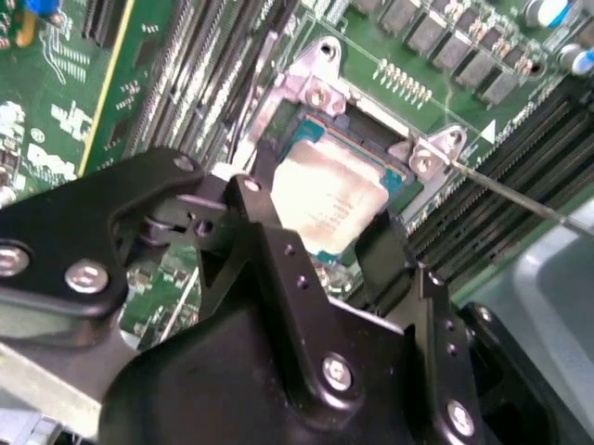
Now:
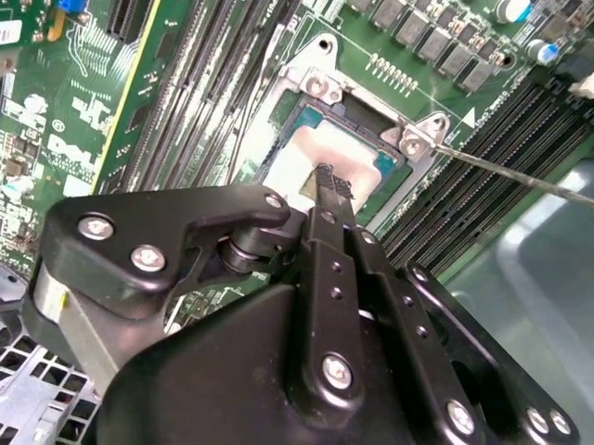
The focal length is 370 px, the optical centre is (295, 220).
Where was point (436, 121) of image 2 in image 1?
[452, 135]
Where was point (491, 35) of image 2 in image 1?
[518, 40]
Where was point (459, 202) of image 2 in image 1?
[475, 222]
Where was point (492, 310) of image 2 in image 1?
hidden
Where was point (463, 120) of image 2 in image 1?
[482, 134]
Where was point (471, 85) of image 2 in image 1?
[493, 97]
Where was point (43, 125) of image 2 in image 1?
[21, 135]
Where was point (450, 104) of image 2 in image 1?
[468, 116]
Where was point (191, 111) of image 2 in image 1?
[179, 122]
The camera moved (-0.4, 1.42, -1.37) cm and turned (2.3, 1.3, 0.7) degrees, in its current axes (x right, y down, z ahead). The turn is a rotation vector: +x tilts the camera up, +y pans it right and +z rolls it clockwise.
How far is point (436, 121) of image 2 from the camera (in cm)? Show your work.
Same point in image 1: (452, 135)
Lens distortion: small
Corrected for the turn = (452, 135) rotated by (-2.3, -1.3, -0.7) degrees = (440, 149)
Shift in y = 149 - 121 = 28 px
Pixels from centre = 149 - 220 = -71 px
Depth = (focal length × move down - pixels from centre × move ahead) / shift = (370 × 1.42 - (-71) × (-1.37)) / 28 = (525.4 - 97.27) / 28 = 428.13 / 28 = 15.3 cm
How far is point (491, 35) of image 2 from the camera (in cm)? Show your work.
Same point in image 1: (518, 40)
Lens distortion: small
Corrected for the turn = (518, 40) rotated by (-2.3, -1.3, -0.7) degrees = (501, 58)
Shift in y = 58 - 35 = 23 px
Pixels from centre = 58 - 220 = -162 px
Depth = (focal length × move down - pixels from centre × move ahead) / shift = (370 × 1.42 - (-162) × (-1.37)) / 23 = (525.4 - 221.94) / 23 = 303.46 / 23 = 13.2 cm
